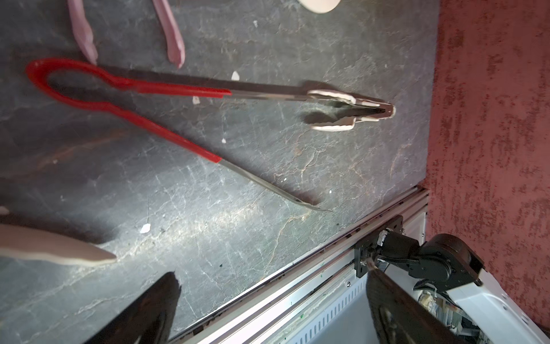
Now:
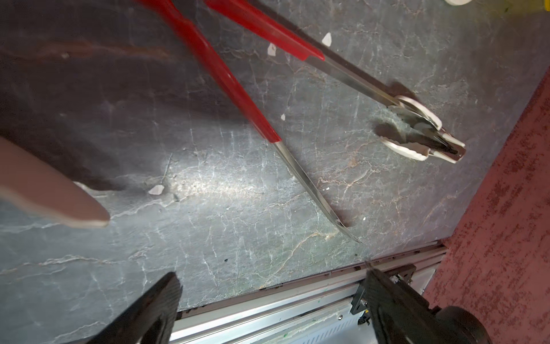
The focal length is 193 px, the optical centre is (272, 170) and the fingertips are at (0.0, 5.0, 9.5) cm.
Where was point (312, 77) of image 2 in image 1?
[235, 105]
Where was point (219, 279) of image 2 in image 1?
[221, 283]
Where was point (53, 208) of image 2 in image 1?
[77, 257]
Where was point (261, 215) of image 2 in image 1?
[237, 219]
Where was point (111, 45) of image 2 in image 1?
[83, 142]
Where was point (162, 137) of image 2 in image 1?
[137, 189]
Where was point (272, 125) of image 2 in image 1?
[215, 150]
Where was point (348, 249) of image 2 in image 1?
[328, 221]
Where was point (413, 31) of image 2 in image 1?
[301, 42]
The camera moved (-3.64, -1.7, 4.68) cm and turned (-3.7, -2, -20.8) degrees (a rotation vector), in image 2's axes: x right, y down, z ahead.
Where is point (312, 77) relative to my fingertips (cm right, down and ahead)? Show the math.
Match in image 1: (235, 105)
Lens distortion: small
With the camera's turn undone = (235, 105) rotated by (3.7, 2, 20.8) degrees = (269, 83)
Parallax in x = 269 − 312 = -43 px
Pixels from centre = 269 − 272 = -3 px
Depth = (focal length × move right − pixels from centre × move ahead) ÷ parallax = (193 × (-3.64) − (-3) × 4.68) ÷ (-43) = (-702.52 − (-14.04)) ÷ (-43) = -688.48 ÷ (-43) = 16.0 cm
Right of the camera ≈ 3.3 cm
Down from the camera ≈ -7.2 cm
Offset = (right, down, depth) − fingertips = (3.3, -7.2, 16.0) − (0.0, 5.0, 9.5) = (3.3, -12.2, 6.5) cm
If I closed now, would that point be between the fingertips? no
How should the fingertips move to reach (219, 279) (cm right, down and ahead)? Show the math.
Match in image 1: (221, 283)
Lens distortion: small
With the camera's turn undone = (221, 283) rotated by (3.7, 2, 20.8) degrees = (197, 243)
Parallax in y = 243 − 279 = -36 px
Pixels from centre = 243 − 170 = 73 px
Depth = (focal length × move down − pixels from centre × move ahead) ÷ parallax = (193 × (-1.7) − 73 × 4.68) ÷ (-36) = (-328.1 − 341.64) ÷ (-36) = -669.74 ÷ (-36) = 18.6 cm
Right of the camera ≈ -5.2 cm
Down from the camera ≈ 9.8 cm
Offset = (right, down, depth) − fingertips = (-5.2, 9.8, 18.6) − (0.0, 5.0, 9.5) = (-5.2, 4.8, 9.1) cm
If I closed now, would that point be between the fingertips? no
